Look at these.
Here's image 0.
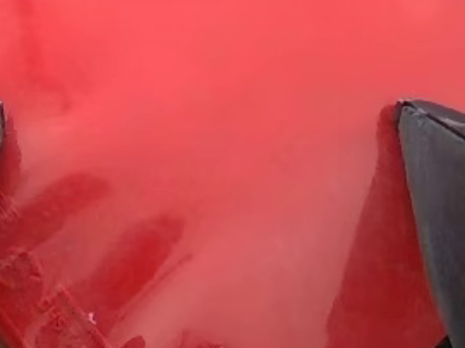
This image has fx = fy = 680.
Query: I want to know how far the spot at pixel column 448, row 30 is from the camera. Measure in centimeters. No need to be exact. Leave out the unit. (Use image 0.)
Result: 13
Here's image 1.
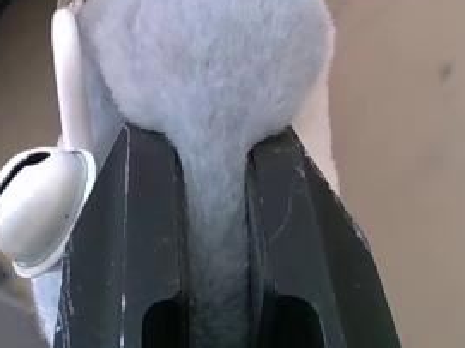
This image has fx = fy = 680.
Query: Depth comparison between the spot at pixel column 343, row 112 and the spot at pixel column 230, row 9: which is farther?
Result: spot at pixel column 343, row 112
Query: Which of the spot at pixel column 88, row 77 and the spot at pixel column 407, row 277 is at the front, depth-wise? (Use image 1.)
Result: spot at pixel column 88, row 77
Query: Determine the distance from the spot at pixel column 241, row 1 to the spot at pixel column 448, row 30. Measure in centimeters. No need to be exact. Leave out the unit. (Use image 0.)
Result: 4
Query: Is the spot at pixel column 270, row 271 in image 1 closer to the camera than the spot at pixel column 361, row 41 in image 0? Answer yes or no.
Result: Yes
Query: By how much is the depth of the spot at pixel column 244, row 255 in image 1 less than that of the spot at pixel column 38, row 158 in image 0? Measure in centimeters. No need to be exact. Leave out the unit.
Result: 3
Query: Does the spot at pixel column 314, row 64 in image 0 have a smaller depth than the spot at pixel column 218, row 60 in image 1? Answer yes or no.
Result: No
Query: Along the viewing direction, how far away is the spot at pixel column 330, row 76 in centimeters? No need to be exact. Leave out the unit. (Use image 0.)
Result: 13
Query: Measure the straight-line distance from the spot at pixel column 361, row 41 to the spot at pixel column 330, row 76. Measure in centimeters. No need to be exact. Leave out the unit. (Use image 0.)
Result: 1
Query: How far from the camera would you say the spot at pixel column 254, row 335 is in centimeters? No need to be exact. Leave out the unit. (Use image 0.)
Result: 12
